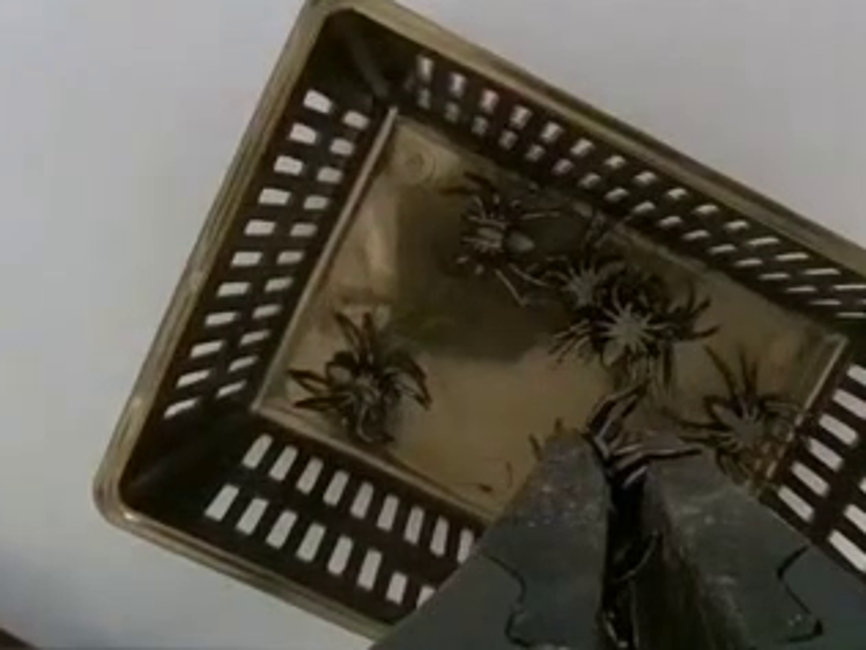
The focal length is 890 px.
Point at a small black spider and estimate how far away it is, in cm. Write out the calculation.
Pixel: (363, 385)
Opposite edges: (327, 415), (397, 345)
Size in the image = sqrt((397 - 327)^2 + (415 - 345)^2) = 99 px
Real size ≈ 2.5 cm
Depth = focal length * real size / size in the image = 890 * 2.5 / 99 = 22.5 cm
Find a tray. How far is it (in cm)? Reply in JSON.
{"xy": [472, 261], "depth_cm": 21.7}
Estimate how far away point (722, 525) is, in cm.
7.8
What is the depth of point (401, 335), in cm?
22.0
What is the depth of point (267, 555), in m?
0.182
